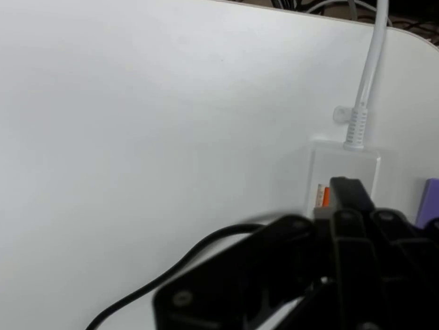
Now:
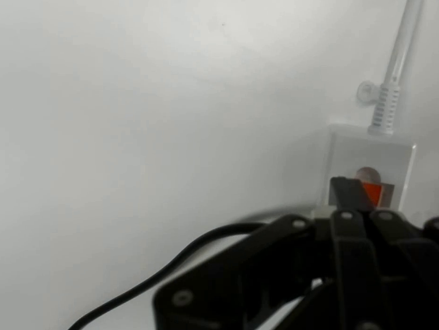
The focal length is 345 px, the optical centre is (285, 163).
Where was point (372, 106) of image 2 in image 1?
[346, 125]
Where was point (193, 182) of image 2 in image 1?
[198, 191]
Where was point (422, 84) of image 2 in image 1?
[387, 106]
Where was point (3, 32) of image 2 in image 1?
[35, 68]
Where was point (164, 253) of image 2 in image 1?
[173, 253]
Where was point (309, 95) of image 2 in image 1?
[294, 117]
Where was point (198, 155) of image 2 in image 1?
[201, 168]
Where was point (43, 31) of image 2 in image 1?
[70, 67]
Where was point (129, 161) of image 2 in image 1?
[143, 174]
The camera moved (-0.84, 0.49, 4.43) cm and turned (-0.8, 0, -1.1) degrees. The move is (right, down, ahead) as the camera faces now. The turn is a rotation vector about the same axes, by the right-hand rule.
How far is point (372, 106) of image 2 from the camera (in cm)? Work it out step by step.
In image 1: (346, 125)
Lens distortion: small
Corrected for the turn = (346, 125) rotated by (0.8, 0, 1.1) degrees = (347, 121)
Disparity in x = 347 − 372 = -25 px
Pixels from centre = 347 − 285 = 62 px
Depth = (focal length × move right − pixels from centre × move ahead) ÷ disparity = (345 × (-0.84) − 62 × 4.43) ÷ (-25) = (-289.8 − 274.66) ÷ (-25) = -564.46 ÷ (-25) = 22.6 cm
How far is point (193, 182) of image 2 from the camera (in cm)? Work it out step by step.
In image 1: (198, 191)
Lens distortion: small
Corrected for the turn = (198, 191) rotated by (0.8, 0, 1.1) degrees = (198, 184)
Disparity in x = 198 − 193 = 5 px, too small to triangulate
Depth by eye ≈ 25.1 cm
